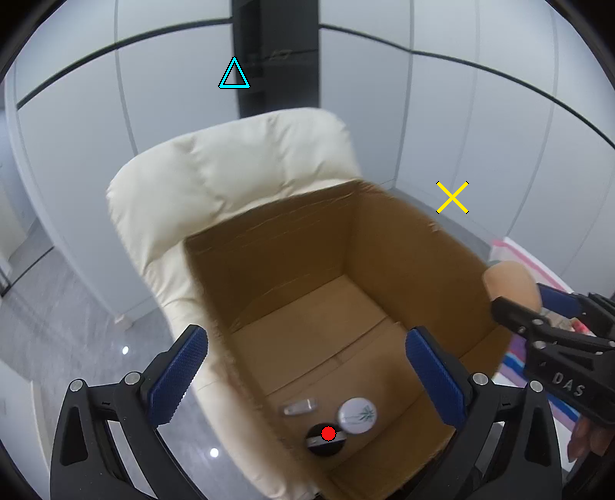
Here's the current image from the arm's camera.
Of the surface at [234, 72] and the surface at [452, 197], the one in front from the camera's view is the surface at [234, 72].
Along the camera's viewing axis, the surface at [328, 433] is 26.5 centimetres out.
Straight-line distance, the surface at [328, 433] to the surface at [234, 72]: 96.2 centimetres.
